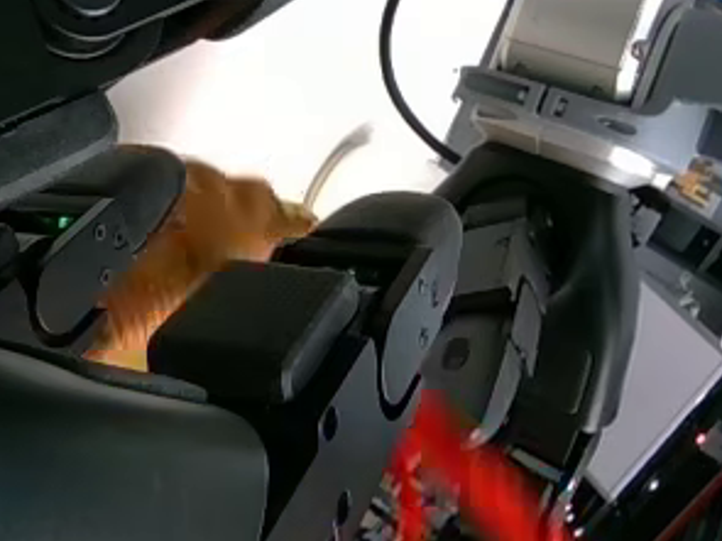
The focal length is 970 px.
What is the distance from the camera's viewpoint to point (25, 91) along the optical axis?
0.247ft

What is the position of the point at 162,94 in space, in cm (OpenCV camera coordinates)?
(-7.4, -6.6, 35.4)

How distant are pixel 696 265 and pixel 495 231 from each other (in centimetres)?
605.4

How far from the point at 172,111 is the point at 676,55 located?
0.183m

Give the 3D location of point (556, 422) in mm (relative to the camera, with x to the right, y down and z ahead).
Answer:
(63, 49, 329)

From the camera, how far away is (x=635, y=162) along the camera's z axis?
0.315 metres

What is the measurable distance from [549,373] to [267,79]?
0.593ft

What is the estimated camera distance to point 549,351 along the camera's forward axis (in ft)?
1.090

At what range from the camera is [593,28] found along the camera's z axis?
0.312 m

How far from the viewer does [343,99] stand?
52.1 centimetres

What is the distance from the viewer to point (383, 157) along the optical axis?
22.53 inches

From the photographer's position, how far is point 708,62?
0.995 feet

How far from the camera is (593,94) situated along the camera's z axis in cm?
31.5

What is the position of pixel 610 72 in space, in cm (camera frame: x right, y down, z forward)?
(7.9, -6.3, 31.1)

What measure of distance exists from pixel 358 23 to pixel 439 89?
7.90 inches

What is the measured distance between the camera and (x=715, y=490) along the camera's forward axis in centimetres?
576.3
